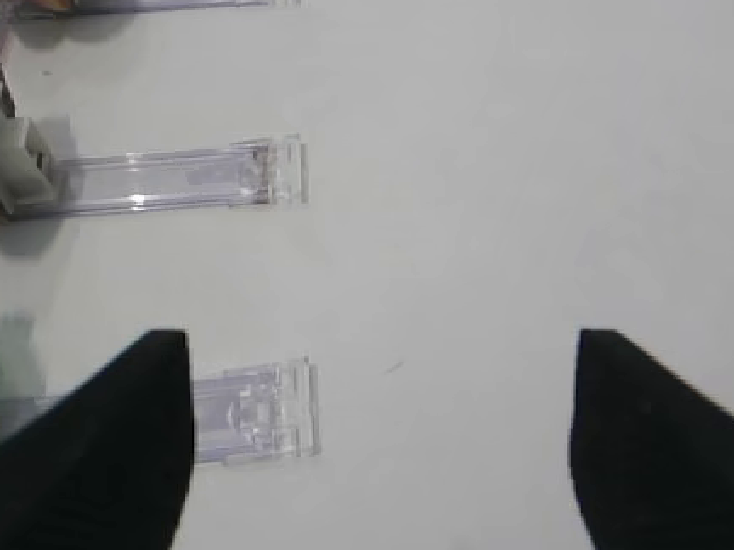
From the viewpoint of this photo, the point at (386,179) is 40.6 cm away.
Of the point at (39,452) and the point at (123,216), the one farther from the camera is the point at (123,216).
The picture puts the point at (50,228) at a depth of 39.5 cm.
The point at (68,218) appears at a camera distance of 39.8 cm.
